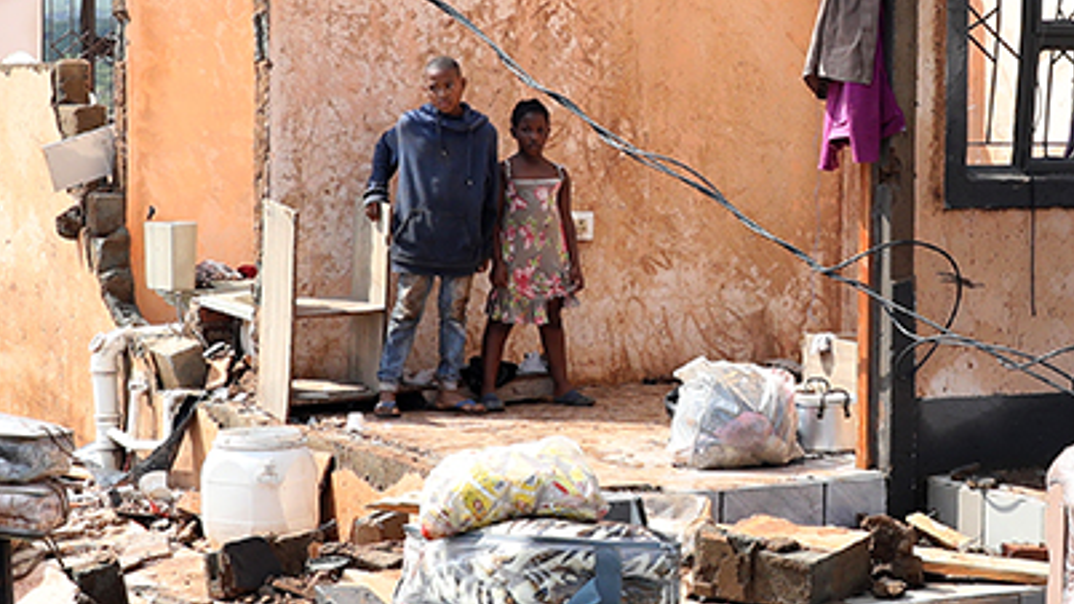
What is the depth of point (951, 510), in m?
7.572
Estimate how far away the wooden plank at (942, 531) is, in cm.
734.0
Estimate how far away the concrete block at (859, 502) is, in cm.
759.4
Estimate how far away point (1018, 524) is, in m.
7.340
